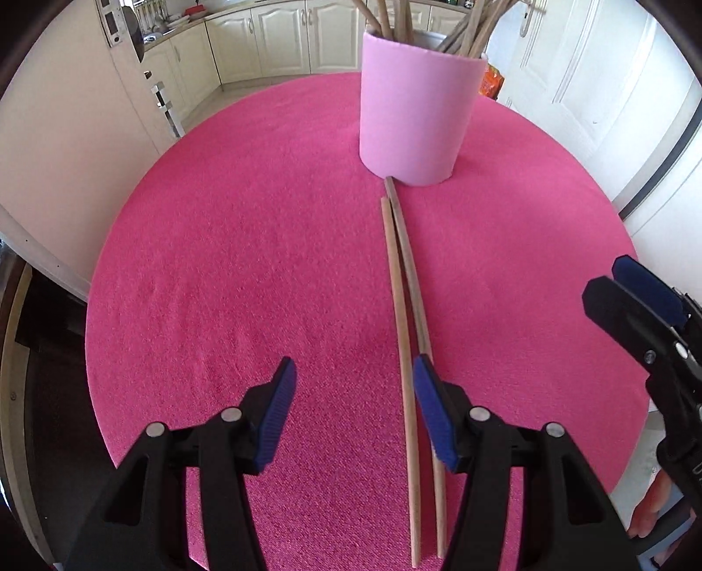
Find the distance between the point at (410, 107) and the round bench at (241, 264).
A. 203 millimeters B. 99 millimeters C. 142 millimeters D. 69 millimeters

C

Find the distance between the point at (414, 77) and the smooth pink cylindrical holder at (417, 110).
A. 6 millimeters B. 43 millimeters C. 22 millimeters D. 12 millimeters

C

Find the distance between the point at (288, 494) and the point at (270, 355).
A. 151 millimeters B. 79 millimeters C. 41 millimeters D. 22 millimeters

B

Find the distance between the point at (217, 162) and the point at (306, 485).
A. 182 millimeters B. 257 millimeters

B

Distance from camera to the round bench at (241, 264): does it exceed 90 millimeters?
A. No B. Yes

B

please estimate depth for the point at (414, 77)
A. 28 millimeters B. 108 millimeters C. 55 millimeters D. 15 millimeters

B

